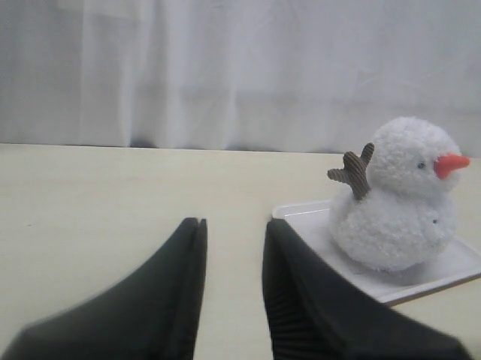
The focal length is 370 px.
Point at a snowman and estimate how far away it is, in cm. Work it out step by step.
Location: (397, 198)
Edge pixels: (339, 247), (458, 148)
Size in pixels = sqrt((458 - 339)^2 + (247 - 148)^2) = 155 px
Real size: about 17.1 cm
Depth = focal length * real size / size in pixels = 370 * 17.1 / 155 = 40.8 cm
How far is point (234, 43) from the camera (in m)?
0.66
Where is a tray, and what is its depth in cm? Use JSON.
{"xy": [301, 214], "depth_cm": 55.6}
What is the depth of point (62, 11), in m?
0.55
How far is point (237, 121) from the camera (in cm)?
73.2
